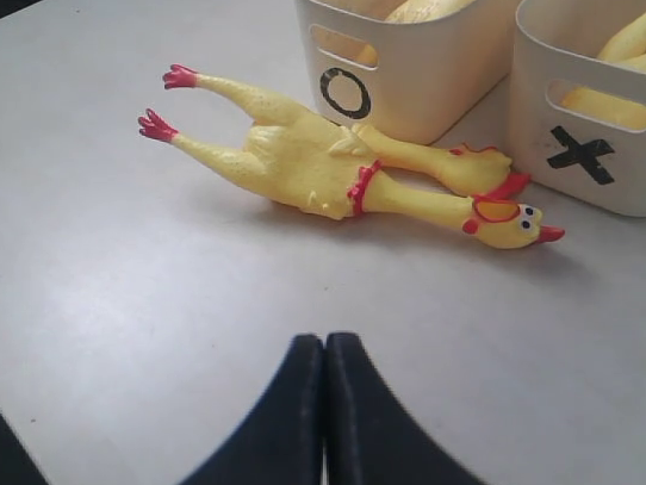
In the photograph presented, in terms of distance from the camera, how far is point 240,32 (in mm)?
770

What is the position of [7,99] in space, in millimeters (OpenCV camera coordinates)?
(-385, -175, 718)

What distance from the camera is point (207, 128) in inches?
25.23

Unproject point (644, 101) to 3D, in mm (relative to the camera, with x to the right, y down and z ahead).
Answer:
(223, -98, 407)

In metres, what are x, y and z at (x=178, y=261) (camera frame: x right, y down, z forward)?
(-0.127, 0.017, 0.517)

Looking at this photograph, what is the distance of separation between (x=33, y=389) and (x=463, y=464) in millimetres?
314

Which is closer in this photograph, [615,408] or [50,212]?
[615,408]

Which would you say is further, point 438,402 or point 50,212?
point 50,212

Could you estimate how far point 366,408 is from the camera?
0.285 feet

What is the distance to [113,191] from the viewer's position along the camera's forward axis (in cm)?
58.7

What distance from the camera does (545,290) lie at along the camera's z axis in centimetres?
45.9

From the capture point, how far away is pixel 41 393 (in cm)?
44.5

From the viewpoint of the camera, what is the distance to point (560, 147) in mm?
483

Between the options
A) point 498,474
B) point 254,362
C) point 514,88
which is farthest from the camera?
point 514,88

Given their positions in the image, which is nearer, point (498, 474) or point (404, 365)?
point (498, 474)

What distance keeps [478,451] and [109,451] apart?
24.8 cm

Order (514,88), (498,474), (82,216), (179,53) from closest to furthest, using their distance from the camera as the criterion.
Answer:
(498,474)
(514,88)
(82,216)
(179,53)

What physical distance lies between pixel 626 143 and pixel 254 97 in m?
0.301

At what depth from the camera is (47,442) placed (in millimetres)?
419

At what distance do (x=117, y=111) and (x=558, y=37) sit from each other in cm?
48.0

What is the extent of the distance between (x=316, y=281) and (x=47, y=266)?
0.245 meters

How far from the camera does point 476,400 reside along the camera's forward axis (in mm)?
406

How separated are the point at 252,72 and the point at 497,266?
39.3 centimetres
